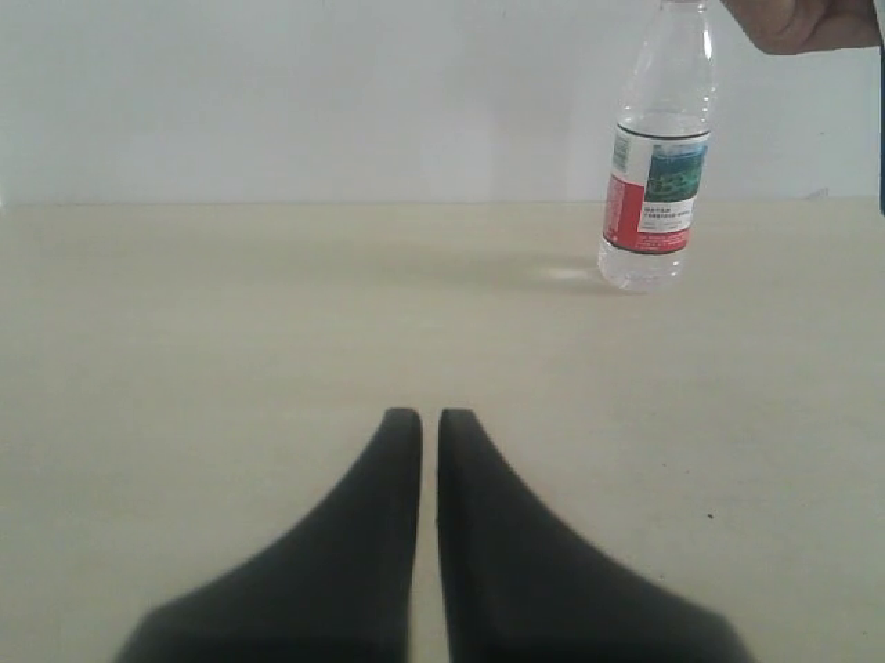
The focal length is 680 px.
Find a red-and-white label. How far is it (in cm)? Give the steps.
Position in the image: (656, 171)
Edges: (646, 253), (661, 138)
Size in the image = √((661 - 646)² + (253 - 138)²) = 116 px
Actual size ≈ 8.5 cm
Depth = focal length × actual size / size in the image = 680 × 8.5 / 116 = 49.8 cm
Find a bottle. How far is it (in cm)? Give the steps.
Position in the image: (661, 131)
Edges: (616, 136), (706, 152)
Size in the image = √((706 - 616)² + (152 - 136)²) = 91 px
Actual size ≈ 6.2 cm
Depth = focal length × actual size / size in the image = 680 × 6.2 / 91 = 46.3 cm
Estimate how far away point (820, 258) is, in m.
0.57
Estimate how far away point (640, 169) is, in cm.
48.1
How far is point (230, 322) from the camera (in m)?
0.50
